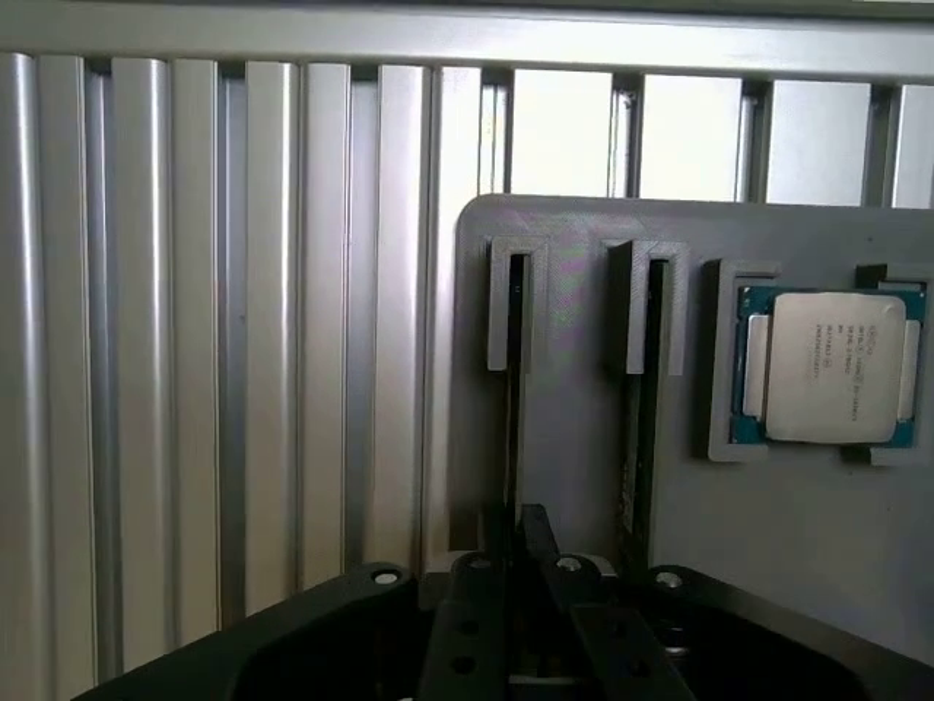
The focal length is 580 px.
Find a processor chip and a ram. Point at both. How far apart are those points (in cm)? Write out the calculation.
Processor chip: pixel (825, 365), depth: about 15.8 cm
Ram: pixel (514, 438), depth: about 16.5 cm
Offset across the image: about 8.8 cm
Depth offset = 16.5 - 15.8 = 0.7 cm
Total distance = sqrt(offset across the image^2 + depth offset^2) = sqrt(8.8^2 + 0.7^2) = 8.8 cm
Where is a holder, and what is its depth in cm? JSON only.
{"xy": [577, 424], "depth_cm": 17.3}
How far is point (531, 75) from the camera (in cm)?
17.3
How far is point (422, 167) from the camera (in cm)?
17.6
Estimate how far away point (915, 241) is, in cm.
16.9
